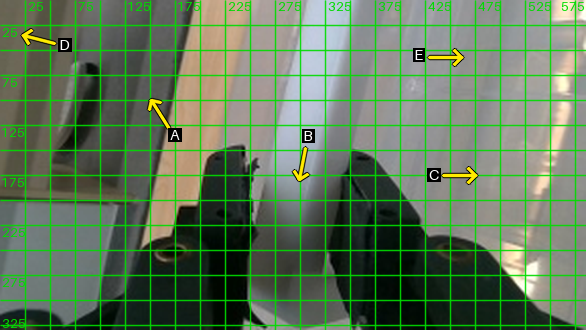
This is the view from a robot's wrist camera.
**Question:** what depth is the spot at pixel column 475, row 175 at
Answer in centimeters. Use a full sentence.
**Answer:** The z-distance from the camera to the spot at pixel column 475, row 175 is 30.0 centimetres.

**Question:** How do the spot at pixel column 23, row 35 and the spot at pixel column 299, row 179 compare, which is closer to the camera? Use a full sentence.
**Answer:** The nearer to the camera, of the spot at pixel column 23, row 35 and the spot at pixel column 299, row 179, is the spot at pixel column 299, row 179.

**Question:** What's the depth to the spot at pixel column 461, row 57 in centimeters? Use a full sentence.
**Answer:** The depth of the spot at pixel column 461, row 57 is 31.2 centimetres.

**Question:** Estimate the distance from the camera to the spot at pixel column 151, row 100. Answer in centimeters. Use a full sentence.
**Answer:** The distance between the lens and the spot at pixel column 151, row 100 is 156.6 centimetres.

